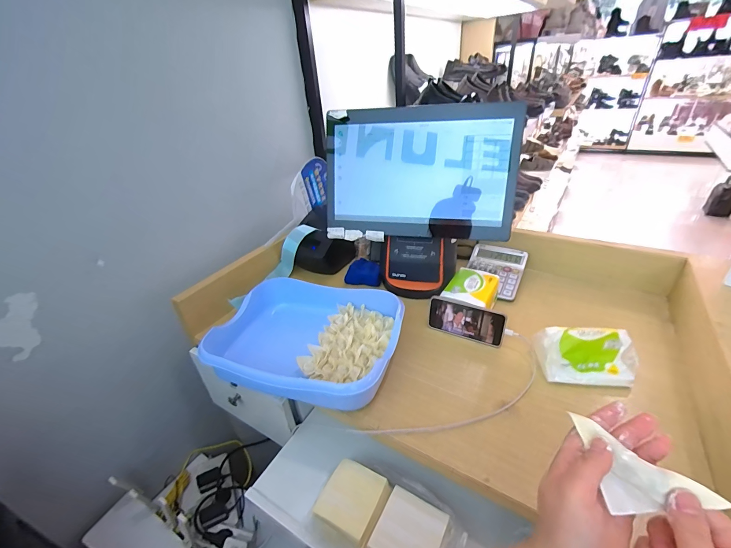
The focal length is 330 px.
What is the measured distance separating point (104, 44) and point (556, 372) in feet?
2.396

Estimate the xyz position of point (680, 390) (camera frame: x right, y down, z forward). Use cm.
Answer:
(50.7, 18.8, 52.5)

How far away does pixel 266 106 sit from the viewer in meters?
0.857

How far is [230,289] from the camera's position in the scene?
77.2 cm

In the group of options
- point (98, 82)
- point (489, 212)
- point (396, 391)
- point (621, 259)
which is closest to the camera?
point (98, 82)

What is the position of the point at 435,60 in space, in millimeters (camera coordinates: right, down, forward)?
(314, -960, 1470)

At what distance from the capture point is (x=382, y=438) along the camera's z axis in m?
0.491

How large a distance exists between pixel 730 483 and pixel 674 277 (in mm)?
446

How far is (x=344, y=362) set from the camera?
0.592 m

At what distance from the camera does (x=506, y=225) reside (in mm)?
629

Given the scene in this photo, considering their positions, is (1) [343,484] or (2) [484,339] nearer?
(1) [343,484]

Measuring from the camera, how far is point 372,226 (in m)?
0.696

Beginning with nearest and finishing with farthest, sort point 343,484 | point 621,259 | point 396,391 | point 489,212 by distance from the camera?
1. point 343,484
2. point 396,391
3. point 489,212
4. point 621,259

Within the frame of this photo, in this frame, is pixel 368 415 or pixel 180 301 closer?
pixel 368 415

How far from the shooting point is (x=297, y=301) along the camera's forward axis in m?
0.812

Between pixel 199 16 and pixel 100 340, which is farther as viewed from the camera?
pixel 100 340

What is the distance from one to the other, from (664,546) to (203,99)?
33.72 inches

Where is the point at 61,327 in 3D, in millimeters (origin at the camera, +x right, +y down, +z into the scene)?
(-612, 107, 659)

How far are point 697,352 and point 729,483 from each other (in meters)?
0.217

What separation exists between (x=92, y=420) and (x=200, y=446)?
0.303 metres

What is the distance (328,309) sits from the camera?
856 millimetres

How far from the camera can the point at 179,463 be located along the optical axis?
92.2cm

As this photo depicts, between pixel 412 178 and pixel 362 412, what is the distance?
1.693ft
